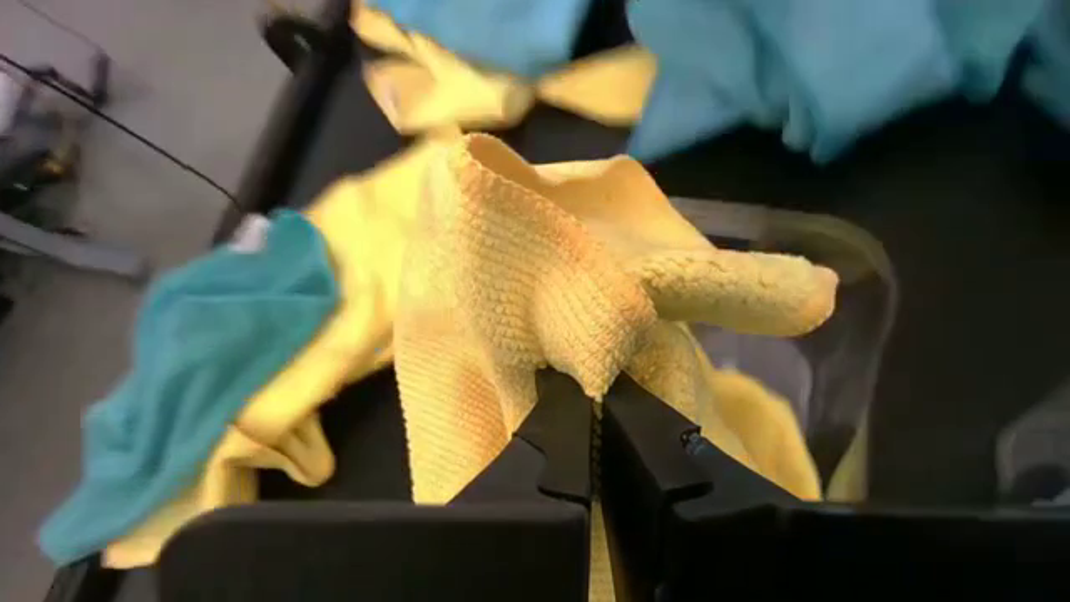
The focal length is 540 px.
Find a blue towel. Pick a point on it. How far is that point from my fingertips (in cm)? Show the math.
Where the fingertips would meet: at (589, 401), depth ~ 11.0 cm
Blue towel: at (236, 310), depth ~ 34.5 cm
Forward = object depth - fingertip depth = 34.5 - 11.0 = 23.5 cm
Right of the fingertips ~ -20.4 cm
Down from the fingertips ~ -1.7 cm
Straight-line distance = sqrt(forward**2 + right**2 + down**2) = sqrt(23.5**2 + (-20.4)**2 + (-1.7)**2) = 31.2 cm
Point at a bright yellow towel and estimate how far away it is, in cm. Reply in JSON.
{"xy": [432, 92], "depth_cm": 42.6}
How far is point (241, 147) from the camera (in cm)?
184.2
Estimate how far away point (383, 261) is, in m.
0.37
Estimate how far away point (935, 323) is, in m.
0.28
